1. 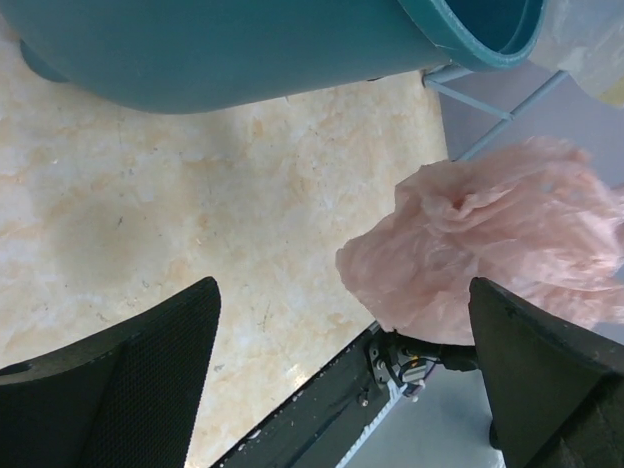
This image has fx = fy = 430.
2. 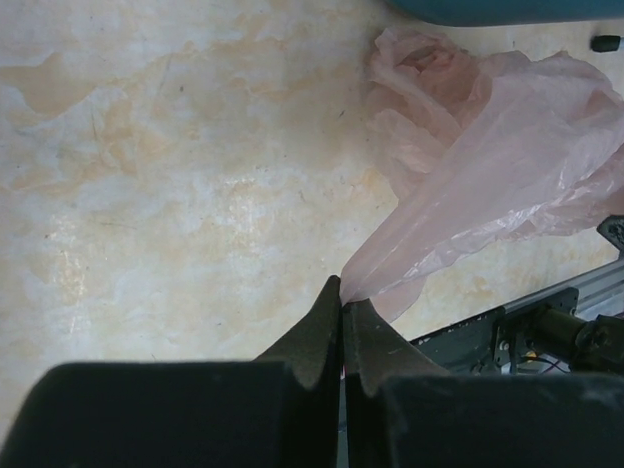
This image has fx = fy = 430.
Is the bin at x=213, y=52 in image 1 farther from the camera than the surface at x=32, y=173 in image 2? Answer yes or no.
No

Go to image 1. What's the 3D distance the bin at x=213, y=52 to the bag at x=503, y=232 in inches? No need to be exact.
7 in

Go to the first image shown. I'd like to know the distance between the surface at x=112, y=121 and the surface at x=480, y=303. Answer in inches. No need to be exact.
12 in

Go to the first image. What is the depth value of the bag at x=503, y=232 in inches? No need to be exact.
9 in

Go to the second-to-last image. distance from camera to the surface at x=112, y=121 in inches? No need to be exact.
13 in

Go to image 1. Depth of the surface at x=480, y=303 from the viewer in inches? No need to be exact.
5 in

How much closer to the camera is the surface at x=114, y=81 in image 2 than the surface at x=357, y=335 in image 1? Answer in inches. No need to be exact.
12 in

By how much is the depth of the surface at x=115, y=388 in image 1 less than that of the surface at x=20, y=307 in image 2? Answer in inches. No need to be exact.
7 in

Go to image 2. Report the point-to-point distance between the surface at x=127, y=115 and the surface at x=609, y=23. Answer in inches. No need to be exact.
22 in

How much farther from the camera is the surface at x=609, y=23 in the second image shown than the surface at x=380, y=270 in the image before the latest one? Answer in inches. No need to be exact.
10 in

